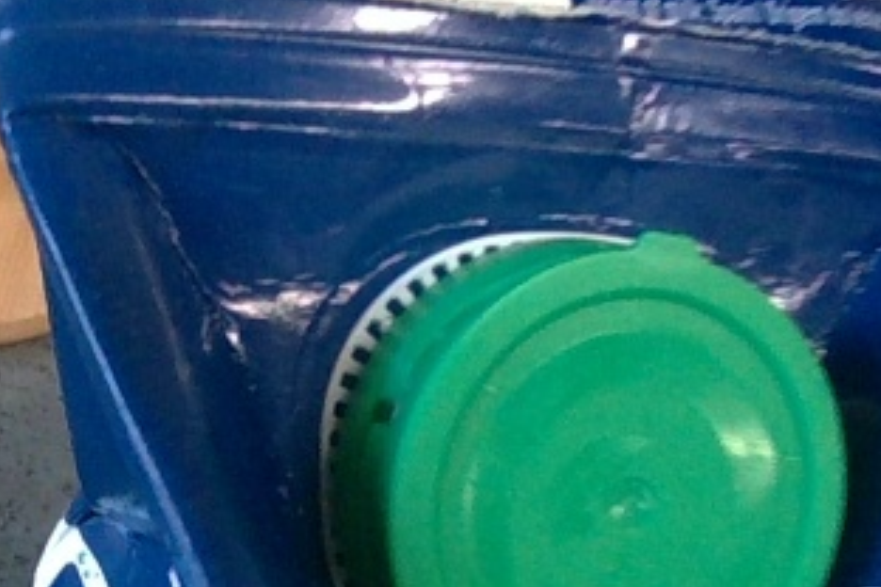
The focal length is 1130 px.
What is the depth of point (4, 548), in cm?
26.0
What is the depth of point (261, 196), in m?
0.07
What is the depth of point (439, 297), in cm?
6.4
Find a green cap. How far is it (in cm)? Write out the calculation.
Pixel: (591, 455)
Edge pixels: (337, 530), (837, 530)
Size in the image = 837 − 337 = 500 px
Physical size ≈ 2.9 cm
Depth = focal length × physical size ÷ size in the image = 1130 × 2.9 ÷ 500 = 6.6 cm
